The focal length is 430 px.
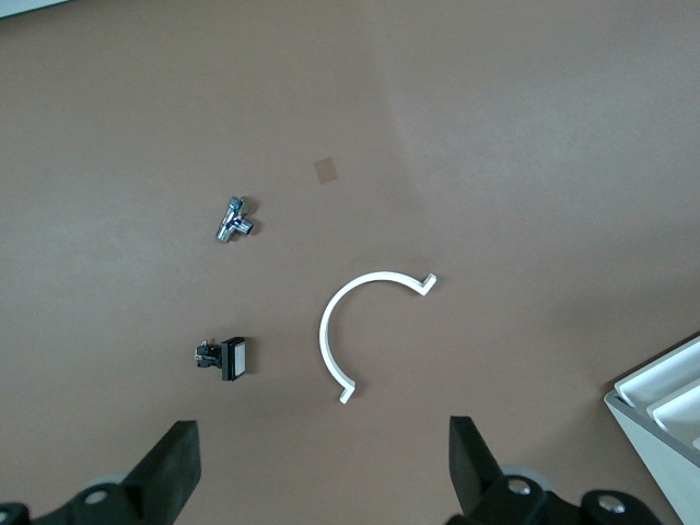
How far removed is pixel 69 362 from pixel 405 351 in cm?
45.4

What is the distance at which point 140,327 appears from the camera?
0.563 meters

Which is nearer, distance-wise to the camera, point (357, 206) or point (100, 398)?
point (357, 206)

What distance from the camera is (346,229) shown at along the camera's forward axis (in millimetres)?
540

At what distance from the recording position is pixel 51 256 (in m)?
0.563

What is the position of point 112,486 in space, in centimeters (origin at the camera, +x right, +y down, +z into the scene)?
(-6.2, 5.7, 10.8)

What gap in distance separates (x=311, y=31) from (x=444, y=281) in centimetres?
35.5

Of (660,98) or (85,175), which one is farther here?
(85,175)

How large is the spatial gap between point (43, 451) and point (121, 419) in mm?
124

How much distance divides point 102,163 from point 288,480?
0.487 m

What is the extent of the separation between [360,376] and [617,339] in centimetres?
32.9

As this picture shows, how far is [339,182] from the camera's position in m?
0.536

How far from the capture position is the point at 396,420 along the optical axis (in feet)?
1.815

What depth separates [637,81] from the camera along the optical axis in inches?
20.06

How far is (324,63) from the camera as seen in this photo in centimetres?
52.7

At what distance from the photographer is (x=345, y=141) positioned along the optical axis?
1.747ft

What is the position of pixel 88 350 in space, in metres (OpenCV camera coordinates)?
(-0.359, 0.113, 0.569)

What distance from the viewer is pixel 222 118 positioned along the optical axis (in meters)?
0.538

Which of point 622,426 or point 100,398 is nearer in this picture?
point 622,426

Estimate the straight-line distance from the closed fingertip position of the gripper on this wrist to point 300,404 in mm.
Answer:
415

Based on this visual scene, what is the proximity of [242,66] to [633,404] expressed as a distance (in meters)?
0.634

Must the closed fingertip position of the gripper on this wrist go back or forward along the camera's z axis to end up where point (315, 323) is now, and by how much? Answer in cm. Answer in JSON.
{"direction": "forward", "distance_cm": 38.5}

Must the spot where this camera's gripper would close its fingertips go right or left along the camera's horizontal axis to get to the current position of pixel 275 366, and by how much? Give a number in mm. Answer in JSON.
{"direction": "left", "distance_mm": 93}

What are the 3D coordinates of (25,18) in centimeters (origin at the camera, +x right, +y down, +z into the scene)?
(-42.1, -32.0, 54.3)

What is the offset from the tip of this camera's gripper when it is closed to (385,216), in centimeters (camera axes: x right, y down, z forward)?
(5.1, -12.7, 37.2)
